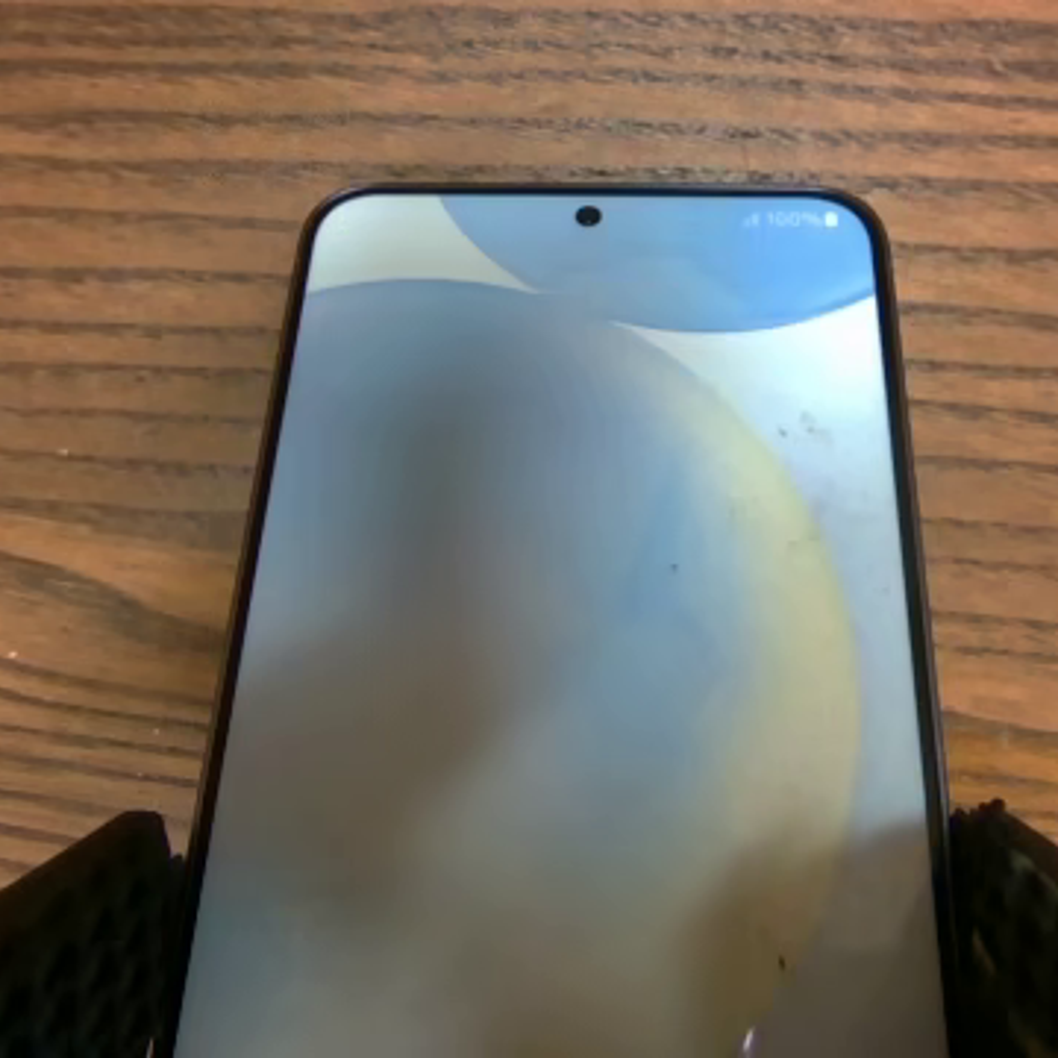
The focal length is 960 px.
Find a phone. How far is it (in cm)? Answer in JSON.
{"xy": [568, 836], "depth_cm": 9.5}
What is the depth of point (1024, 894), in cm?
7.7
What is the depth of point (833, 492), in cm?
10.4
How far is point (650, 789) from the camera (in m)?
0.10
